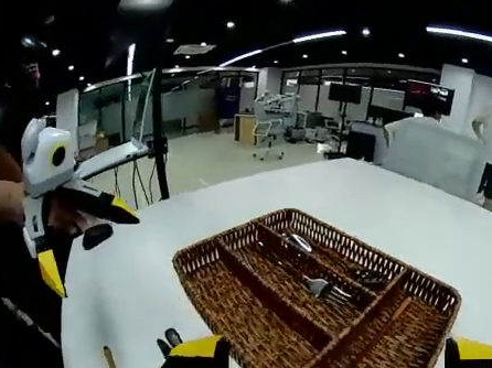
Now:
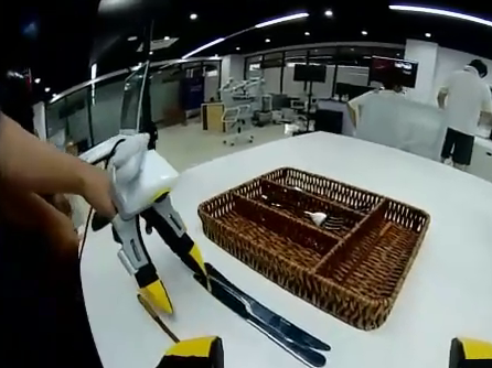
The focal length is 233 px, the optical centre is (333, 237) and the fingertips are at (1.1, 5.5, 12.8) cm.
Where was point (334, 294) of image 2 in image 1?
out of view
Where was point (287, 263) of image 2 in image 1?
out of view
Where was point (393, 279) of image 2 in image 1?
out of view
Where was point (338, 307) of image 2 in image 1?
out of view
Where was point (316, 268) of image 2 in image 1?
out of view
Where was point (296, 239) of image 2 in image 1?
[282, 317]
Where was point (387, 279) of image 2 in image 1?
out of view
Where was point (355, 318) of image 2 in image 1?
out of view
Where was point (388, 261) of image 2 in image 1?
[397, 360]
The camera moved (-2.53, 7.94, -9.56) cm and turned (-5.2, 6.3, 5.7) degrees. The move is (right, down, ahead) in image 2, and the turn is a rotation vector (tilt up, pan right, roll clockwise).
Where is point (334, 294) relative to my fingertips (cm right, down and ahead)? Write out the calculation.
Same point in image 1: out of view, so can't triangulate
Depth by eye ≈ 25.8 cm
Right of the camera ≈ 0.1 cm
Down from the camera ≈ 6.5 cm
Offset = (right, down, depth) - fingertips = (0.1, 6.5, 25.8) - (1.1, 5.5, 12.8) = (-1.0, 1.0, 13.0) cm
Between the fingers? no
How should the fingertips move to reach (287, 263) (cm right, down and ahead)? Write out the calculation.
Same point in image 1: out of view, so can't triangulate
Depth by eye ≈ 27.8 cm
Right of the camera ≈ -5.7 cm
Down from the camera ≈ 3.2 cm
Offset = (right, down, depth) - fingertips = (-5.7, 3.2, 27.8) - (1.1, 5.5, 12.8) = (-6.8, -2.3, 15.0) cm
Between the fingers? no
